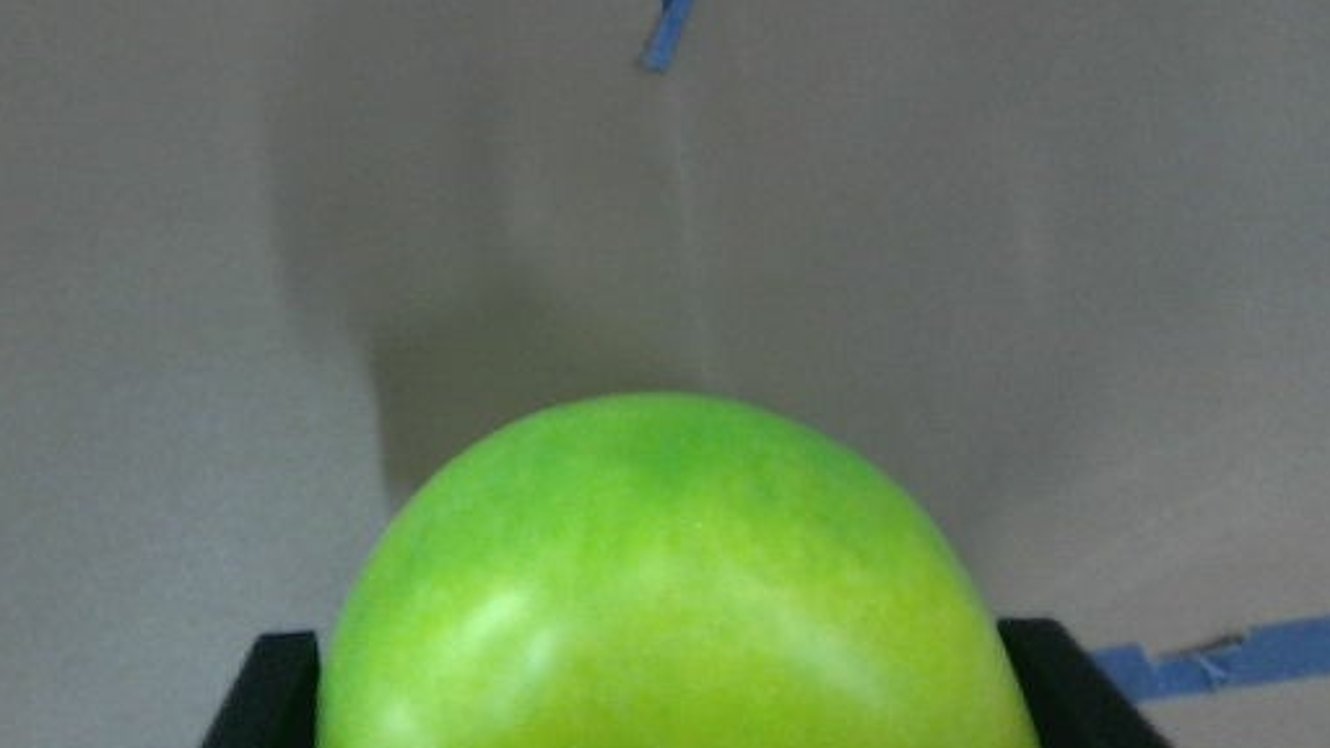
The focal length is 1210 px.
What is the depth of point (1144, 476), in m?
0.173
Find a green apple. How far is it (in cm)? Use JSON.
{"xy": [655, 622], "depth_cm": 12.4}
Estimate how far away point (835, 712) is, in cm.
12.2
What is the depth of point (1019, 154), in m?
0.164
